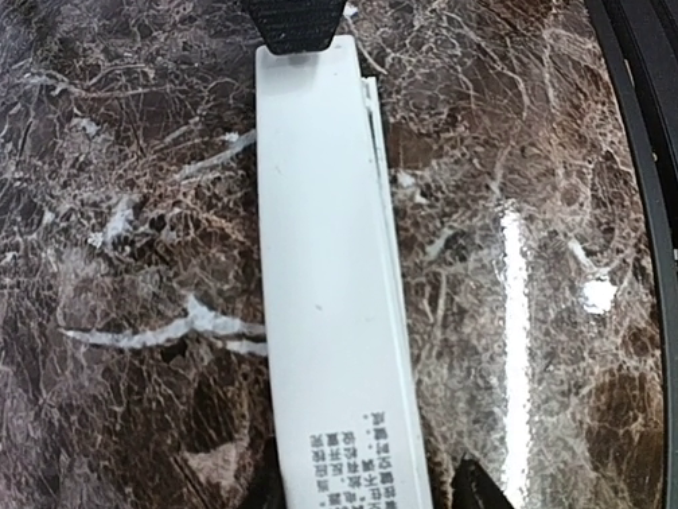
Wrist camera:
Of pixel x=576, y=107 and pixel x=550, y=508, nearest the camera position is pixel x=550, y=508.
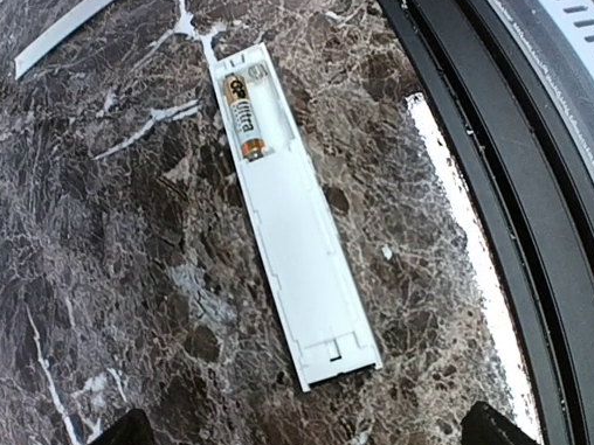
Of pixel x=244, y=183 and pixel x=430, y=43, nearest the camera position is pixel x=244, y=183.
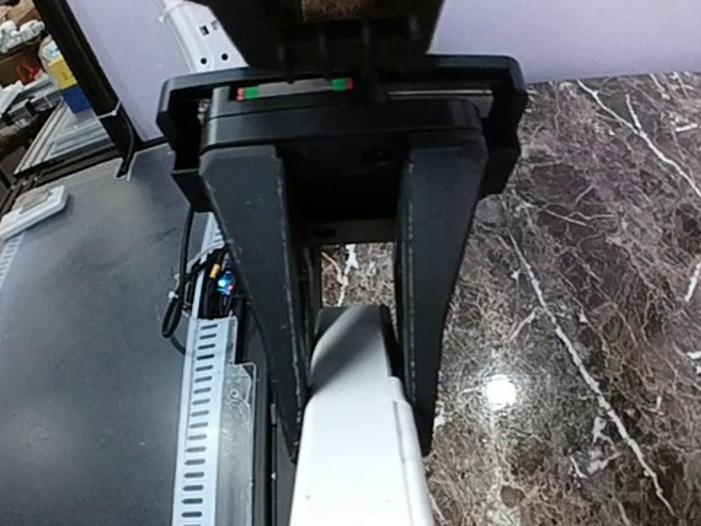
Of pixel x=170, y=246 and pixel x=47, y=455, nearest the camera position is pixel x=47, y=455.
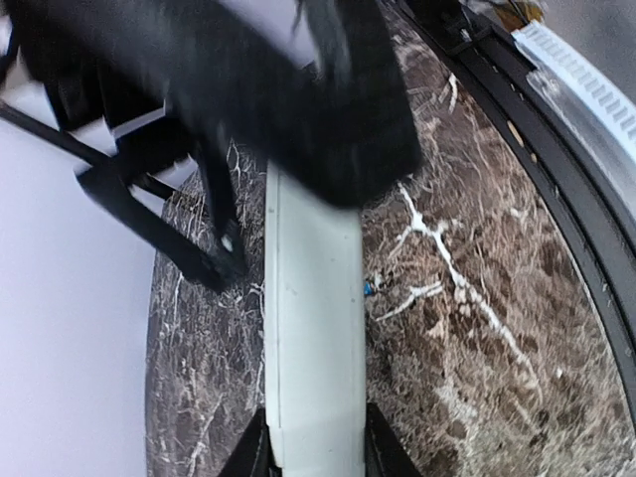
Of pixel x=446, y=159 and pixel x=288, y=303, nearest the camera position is pixel x=288, y=303.
